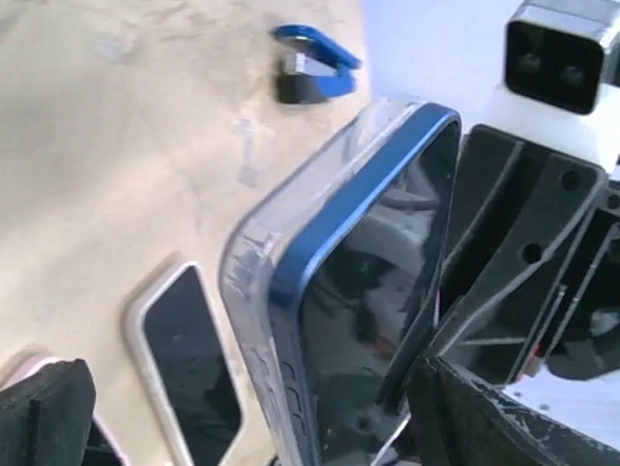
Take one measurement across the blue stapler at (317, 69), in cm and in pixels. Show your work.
Real span ≈ 6.5 cm
Endpoints: (314, 27), (320, 103)
Span in pixels = √((320 - 314)² + (103 - 27)²) = 76 px
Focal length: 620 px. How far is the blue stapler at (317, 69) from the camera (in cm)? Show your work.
Distance = focal length × real span / span in pixels = 620 × 6.5 / 76 = 53.0 cm
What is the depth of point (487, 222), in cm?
24.8
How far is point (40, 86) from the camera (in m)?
0.303
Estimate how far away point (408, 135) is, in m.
0.144
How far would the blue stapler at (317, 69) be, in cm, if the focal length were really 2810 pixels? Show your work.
Distance = focal length × real span / span in pixels = 2810 × 6.5 / 76 = 240.3 cm
